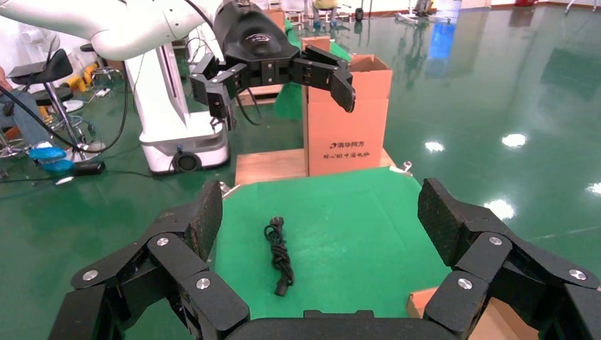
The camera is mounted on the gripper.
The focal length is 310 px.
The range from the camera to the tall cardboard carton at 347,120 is 1.55 meters.
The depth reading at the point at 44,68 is 2.23 meters.
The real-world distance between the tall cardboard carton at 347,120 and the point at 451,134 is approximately 1.16 meters.
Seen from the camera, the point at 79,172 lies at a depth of 2.35 meters.
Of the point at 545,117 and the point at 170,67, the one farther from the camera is the point at 545,117.
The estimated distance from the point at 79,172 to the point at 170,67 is 1.15 meters.
